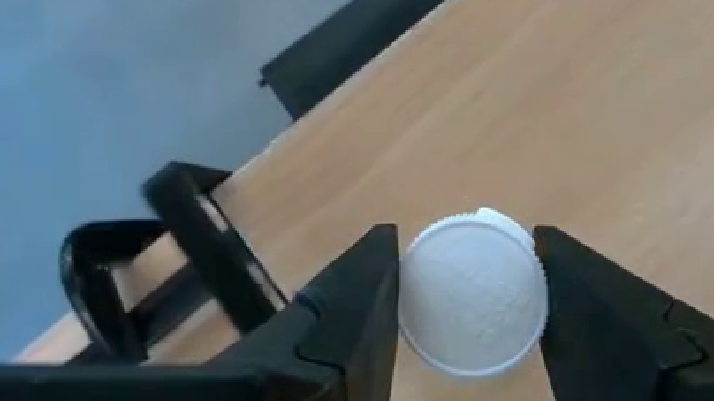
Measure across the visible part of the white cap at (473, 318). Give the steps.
Physical size ≈ 2.7 cm
Edge pixels: (473, 214), (473, 377)
Apparent size = 377 - 214 = 163 px
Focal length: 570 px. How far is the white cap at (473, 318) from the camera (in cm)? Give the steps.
Depth = focal length · physical size / apparent size = 570 · 2.7 / 163 = 9.4 cm
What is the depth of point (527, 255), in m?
0.096
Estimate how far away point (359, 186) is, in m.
0.169
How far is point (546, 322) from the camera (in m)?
0.094
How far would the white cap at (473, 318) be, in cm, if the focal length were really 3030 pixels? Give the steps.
Depth = focal length · physical size / apparent size = 3030 · 2.7 / 163 = 50.2 cm
